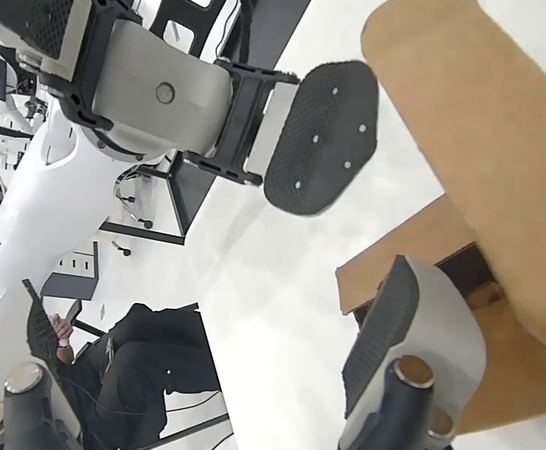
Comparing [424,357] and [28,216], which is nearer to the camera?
[424,357]

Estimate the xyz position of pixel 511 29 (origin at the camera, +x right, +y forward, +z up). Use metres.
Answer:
(0.142, 0.225, 0.116)

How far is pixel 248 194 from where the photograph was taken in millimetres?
415

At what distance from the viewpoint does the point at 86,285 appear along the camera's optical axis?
2.57 metres

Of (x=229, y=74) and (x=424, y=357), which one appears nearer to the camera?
(x=424, y=357)

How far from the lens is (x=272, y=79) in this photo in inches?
6.30

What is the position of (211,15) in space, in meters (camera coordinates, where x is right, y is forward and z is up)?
(-0.038, 0.214, 0.127)

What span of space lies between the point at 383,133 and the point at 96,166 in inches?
9.31

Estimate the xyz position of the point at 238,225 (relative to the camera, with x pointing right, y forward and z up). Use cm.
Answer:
(-4.4, 41.9, -0.5)

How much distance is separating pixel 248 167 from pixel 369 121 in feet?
0.18

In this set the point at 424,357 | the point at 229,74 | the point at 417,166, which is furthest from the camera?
the point at 417,166

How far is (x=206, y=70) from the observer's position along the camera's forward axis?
160 millimetres

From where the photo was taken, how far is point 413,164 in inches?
10.21

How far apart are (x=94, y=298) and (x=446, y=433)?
9.744 feet

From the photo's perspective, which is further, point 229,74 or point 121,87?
point 229,74

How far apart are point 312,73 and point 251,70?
33 millimetres

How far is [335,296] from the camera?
28.8 cm

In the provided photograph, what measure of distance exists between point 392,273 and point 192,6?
0.20m

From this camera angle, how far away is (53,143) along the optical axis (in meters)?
0.28

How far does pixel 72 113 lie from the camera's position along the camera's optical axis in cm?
13.0

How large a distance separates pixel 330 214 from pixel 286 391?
15.7 cm

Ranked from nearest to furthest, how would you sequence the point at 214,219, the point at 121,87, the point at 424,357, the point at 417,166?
the point at 424,357, the point at 121,87, the point at 417,166, the point at 214,219

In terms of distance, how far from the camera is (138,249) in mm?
2233
